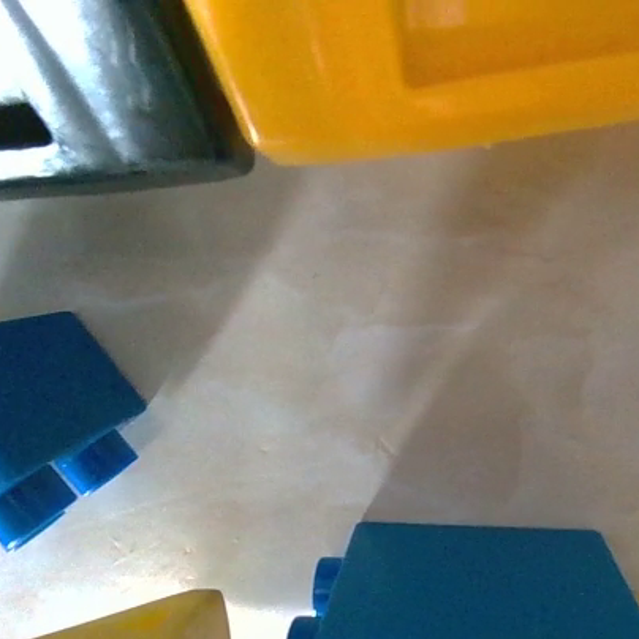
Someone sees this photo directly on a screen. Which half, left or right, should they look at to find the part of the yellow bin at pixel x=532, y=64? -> right
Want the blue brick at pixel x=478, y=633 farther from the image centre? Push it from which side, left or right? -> left
